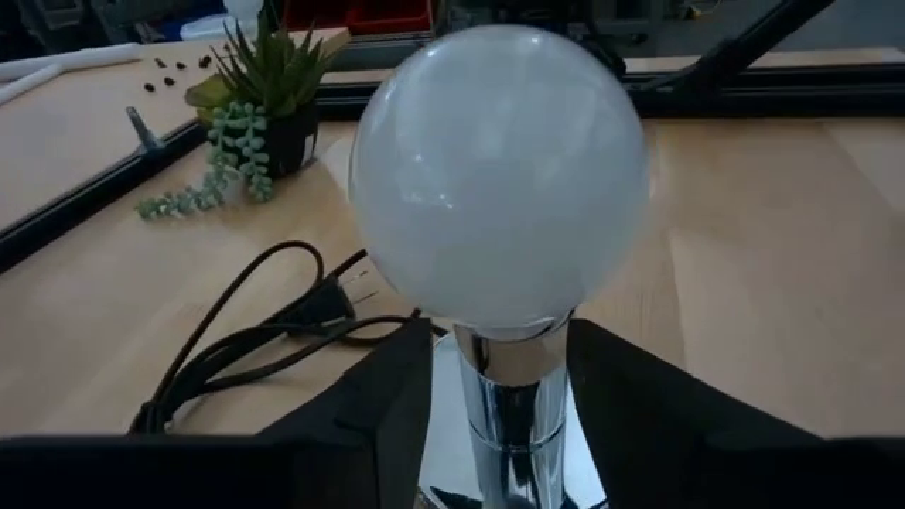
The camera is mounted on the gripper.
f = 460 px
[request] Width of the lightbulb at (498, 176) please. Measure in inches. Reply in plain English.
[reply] For the lightbulb at (498, 176), the width is 2.1in.
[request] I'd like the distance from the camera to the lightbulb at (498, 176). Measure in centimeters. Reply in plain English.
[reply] The lightbulb at (498, 176) is at a depth of 7.2cm.
